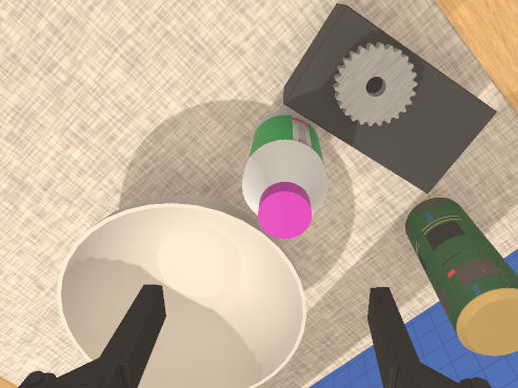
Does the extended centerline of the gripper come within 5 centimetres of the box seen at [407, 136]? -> no
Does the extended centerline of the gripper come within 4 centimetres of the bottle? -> yes
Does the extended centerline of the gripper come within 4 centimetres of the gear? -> no
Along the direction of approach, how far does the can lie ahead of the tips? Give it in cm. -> 9.0
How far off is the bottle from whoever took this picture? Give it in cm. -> 25.0
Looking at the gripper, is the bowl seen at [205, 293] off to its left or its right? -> left
